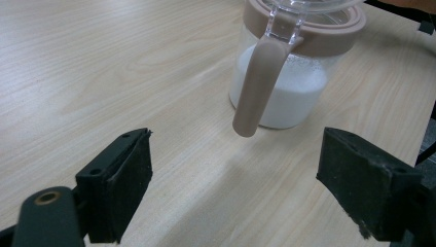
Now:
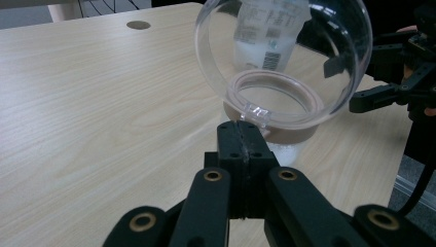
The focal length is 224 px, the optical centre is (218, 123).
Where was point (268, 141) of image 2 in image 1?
[299, 53]
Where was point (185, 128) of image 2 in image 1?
[196, 66]
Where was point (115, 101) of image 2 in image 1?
[118, 41]
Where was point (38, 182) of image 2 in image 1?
[42, 119]
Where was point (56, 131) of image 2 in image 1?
[55, 70]
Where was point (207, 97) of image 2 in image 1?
[218, 36]
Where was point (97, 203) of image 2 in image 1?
[106, 138]
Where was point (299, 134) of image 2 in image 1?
[338, 41]
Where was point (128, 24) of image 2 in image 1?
out of view
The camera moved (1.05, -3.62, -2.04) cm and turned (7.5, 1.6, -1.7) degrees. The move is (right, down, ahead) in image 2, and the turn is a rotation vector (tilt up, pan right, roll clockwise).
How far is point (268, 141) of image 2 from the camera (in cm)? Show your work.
In image 1: (299, 53)
Lens distortion: small
Corrected for the turn = (299, 53) rotated by (-7.5, -1.6, 1.7) degrees = (291, 87)
Disparity in y = 87 - 141 = -54 px
Pixels from centre = 87 - 123 = -36 px
Depth = (focal length * move down - pixels from centre * move ahead) / disparity = (224 * (-3.62) - (-36) * (-2.04)) / (-54) = (-810.88 - 73.44) / (-54) = -884.32 / (-54) = 16.4 cm
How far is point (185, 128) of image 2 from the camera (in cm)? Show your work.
In image 1: (196, 66)
Lens distortion: small
Corrected for the turn = (196, 66) rotated by (-7.5, -1.6, 1.7) degrees = (192, 96)
Disparity in y = 96 - 128 = -32 px
Pixels from centre = 96 - 123 = -27 px
Depth = (focal length * move down - pixels from centre * move ahead) / disparity = (224 * (-3.62) - (-27) * (-2.04)) / (-32) = (-810.88 - 55.08) / (-32) = -865.96 / (-32) = 27.1 cm
